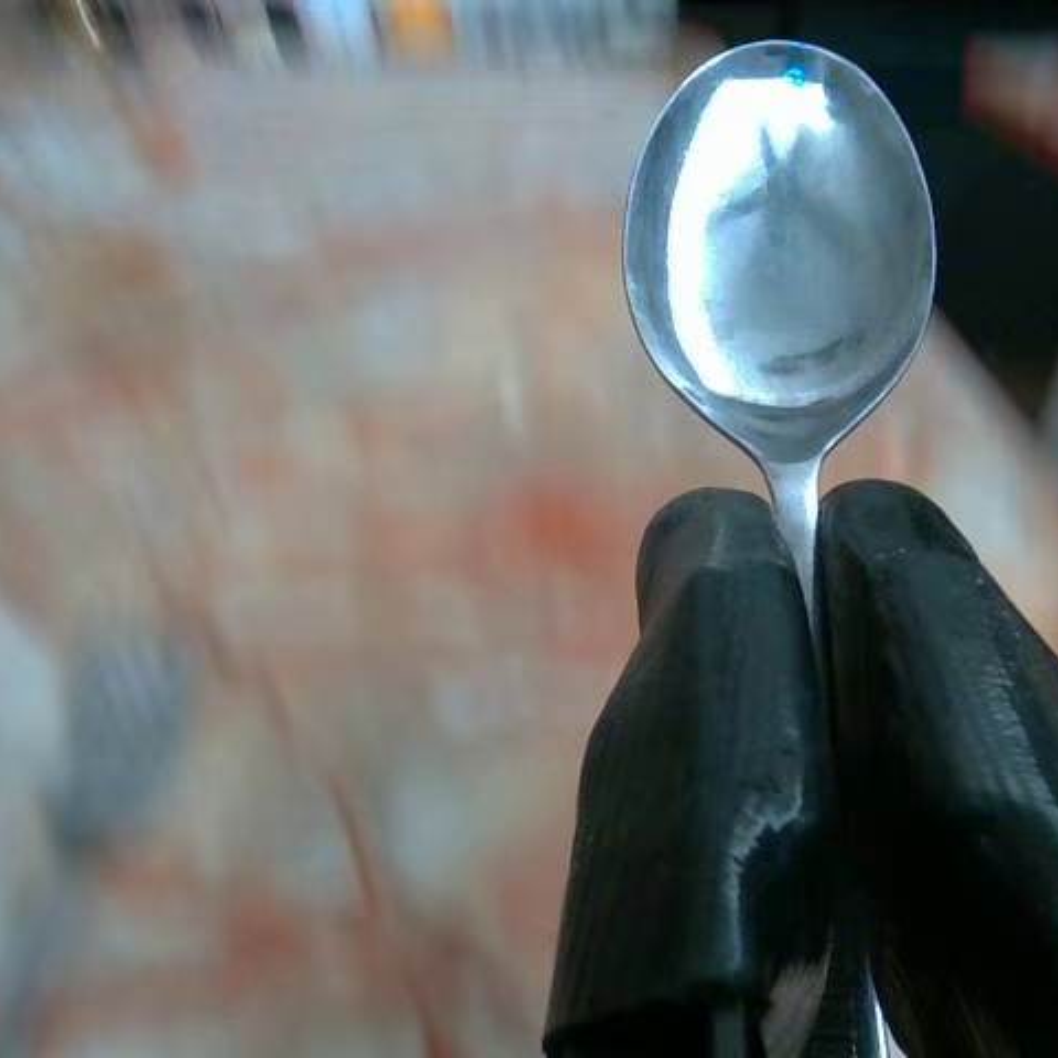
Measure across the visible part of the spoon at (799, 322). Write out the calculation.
Actual size ≈ 4.1 cm
Edges: (624, 248), (906, 367)
Apparent size = √((906 − 624)² + (367 − 248)²) = 306 px
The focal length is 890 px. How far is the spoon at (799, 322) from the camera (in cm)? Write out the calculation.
Distance from the camera = focal length × actual size ÷ apparent size = 890 × 4.1 ÷ 306 = 11.9 cm
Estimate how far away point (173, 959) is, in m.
0.16
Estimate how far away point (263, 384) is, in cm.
31.0
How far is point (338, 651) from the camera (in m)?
0.22
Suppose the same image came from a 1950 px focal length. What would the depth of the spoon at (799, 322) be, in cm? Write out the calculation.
Distance from the camera = focal length × actual size ÷ apparent size = 1950 × 4.1 ÷ 306 = 26.1 cm
